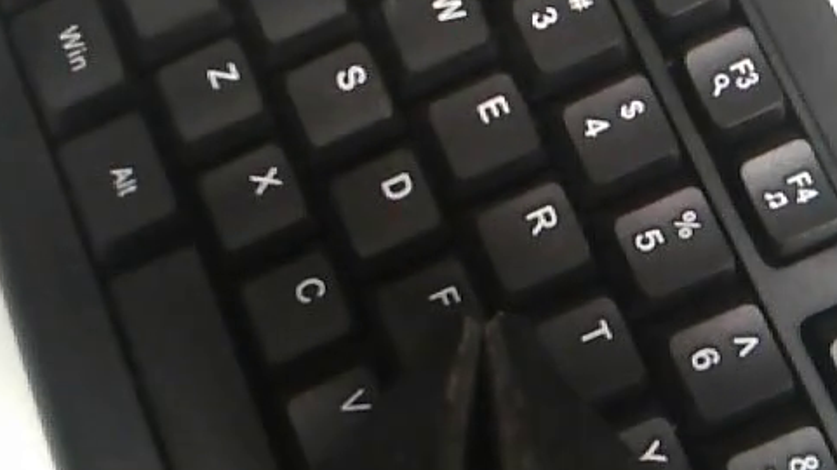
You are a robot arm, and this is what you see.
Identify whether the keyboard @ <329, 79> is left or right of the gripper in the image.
left
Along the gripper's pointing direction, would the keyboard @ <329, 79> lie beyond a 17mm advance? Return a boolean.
True
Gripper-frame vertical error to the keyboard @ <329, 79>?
Up 41mm
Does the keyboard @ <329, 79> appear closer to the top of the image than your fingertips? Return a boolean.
True
